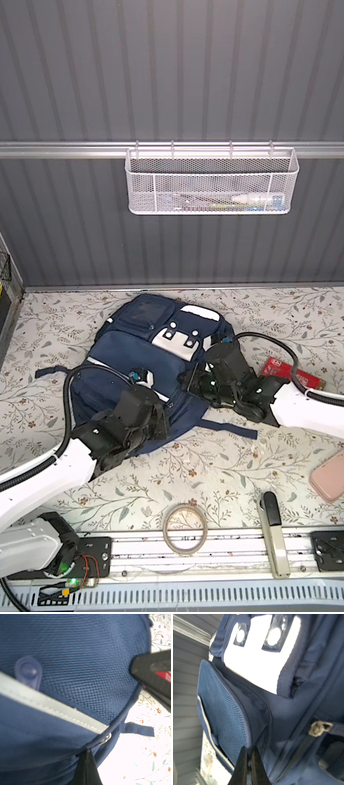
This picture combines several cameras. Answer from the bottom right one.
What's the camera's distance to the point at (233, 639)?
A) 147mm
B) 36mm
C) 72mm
A
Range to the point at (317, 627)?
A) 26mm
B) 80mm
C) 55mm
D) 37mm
B
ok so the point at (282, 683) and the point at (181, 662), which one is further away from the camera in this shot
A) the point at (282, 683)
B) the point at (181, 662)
B
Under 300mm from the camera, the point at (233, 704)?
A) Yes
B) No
A
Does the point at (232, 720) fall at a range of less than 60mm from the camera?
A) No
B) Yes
A
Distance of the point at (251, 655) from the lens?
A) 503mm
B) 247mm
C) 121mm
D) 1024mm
C
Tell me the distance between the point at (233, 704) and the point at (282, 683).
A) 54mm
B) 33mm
A
